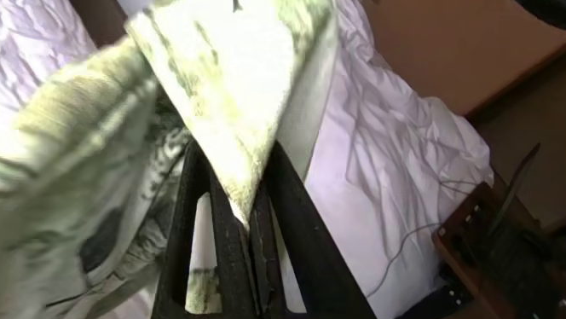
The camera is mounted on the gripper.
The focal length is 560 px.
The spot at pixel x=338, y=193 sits 1.4 m from the camera.
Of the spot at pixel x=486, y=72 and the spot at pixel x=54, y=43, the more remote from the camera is the spot at pixel x=486, y=72.
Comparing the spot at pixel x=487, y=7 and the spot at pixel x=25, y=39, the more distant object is the spot at pixel x=487, y=7.
